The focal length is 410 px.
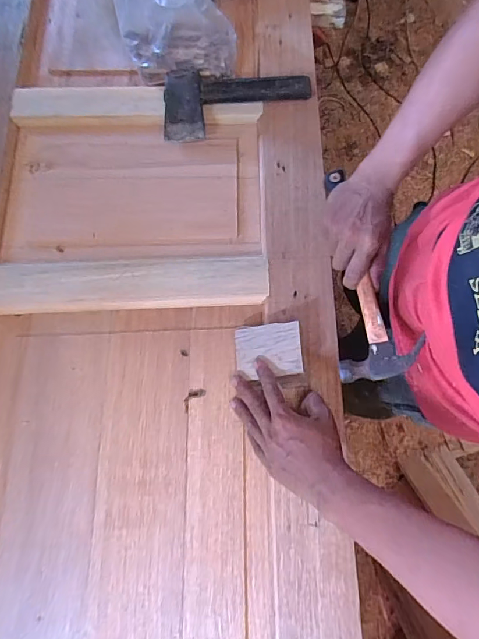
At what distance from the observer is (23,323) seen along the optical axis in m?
0.644

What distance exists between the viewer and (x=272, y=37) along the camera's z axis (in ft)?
2.167

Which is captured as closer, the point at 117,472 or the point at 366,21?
the point at 117,472

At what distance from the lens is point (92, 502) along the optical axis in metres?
0.607

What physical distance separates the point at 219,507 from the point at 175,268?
0.323 meters

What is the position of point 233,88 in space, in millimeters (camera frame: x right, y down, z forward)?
(-9, -388, 617)

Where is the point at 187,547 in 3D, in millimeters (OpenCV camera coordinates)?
(-59, 270, 598)

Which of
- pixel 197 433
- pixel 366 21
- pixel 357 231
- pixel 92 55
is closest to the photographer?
pixel 357 231

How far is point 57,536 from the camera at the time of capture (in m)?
0.611

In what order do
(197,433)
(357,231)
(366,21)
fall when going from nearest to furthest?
(357,231)
(197,433)
(366,21)

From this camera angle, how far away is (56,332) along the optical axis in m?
0.636

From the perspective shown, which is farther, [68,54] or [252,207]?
[68,54]

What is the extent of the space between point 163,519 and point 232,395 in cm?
17.0

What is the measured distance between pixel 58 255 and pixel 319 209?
1.333 feet

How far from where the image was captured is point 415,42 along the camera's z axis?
5.342 ft

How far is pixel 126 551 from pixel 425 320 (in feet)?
1.533

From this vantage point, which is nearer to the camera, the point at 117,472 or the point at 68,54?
the point at 117,472

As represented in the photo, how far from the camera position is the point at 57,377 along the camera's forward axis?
63.1 centimetres

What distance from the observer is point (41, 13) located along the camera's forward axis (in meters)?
0.703

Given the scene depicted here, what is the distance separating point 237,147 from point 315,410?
1.400ft

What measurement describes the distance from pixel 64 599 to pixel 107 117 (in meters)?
0.672

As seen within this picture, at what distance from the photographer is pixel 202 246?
63.2 centimetres

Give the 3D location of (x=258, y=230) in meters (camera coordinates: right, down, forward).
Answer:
(0.032, -0.149, 0.626)
